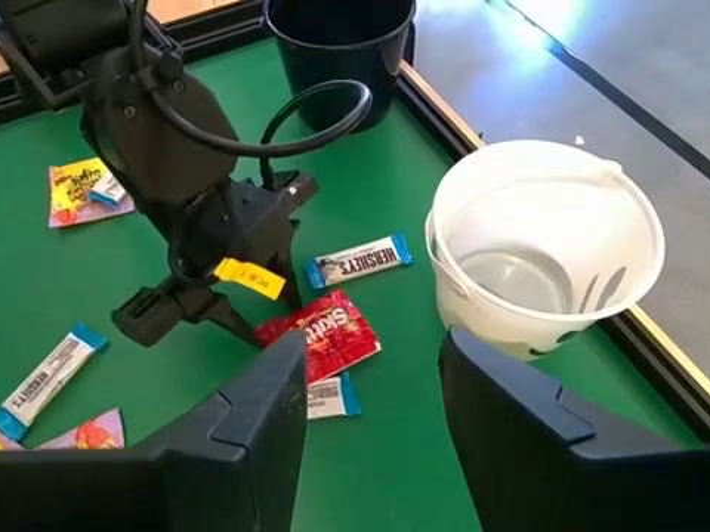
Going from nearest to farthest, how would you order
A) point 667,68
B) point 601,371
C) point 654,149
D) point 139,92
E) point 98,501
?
point 98,501, point 139,92, point 601,371, point 654,149, point 667,68

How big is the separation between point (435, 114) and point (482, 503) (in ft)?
1.608

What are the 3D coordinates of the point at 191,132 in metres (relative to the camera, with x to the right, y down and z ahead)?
(-0.080, -0.066, 0.232)

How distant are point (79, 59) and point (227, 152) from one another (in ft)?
0.341

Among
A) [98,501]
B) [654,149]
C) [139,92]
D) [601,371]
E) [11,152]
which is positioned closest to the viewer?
[98,501]

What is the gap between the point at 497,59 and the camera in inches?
80.85

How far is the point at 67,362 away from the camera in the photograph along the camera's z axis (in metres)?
0.376

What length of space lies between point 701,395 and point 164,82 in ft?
1.358

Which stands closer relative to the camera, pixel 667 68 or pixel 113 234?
pixel 113 234

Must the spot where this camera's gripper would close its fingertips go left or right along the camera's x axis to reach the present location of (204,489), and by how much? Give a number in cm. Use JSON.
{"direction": "left", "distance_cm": 1.8}

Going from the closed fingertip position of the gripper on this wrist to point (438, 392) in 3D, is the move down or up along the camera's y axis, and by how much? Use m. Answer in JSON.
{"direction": "down", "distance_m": 0.080}

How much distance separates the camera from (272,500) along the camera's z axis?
0.224 ft

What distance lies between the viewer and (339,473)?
1.124 ft

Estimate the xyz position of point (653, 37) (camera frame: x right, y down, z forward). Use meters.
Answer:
(1.289, -0.991, 2.124)

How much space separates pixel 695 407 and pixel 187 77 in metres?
0.403

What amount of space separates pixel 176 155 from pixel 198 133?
0.058ft

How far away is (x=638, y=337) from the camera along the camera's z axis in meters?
0.390

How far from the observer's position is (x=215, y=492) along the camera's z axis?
0.043 m

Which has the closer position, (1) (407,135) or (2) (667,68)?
(1) (407,135)

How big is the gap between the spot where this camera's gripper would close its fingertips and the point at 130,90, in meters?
0.189

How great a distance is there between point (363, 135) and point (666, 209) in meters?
1.461

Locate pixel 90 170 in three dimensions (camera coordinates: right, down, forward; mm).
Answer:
(-274, -99, 484)

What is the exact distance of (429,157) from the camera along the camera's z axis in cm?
51.0

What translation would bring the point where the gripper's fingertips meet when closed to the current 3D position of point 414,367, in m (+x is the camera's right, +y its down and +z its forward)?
(0.042, 0.062, 0.277)

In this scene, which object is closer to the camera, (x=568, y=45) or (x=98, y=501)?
(x=98, y=501)

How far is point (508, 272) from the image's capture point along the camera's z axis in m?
0.430

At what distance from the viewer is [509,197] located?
0.393m
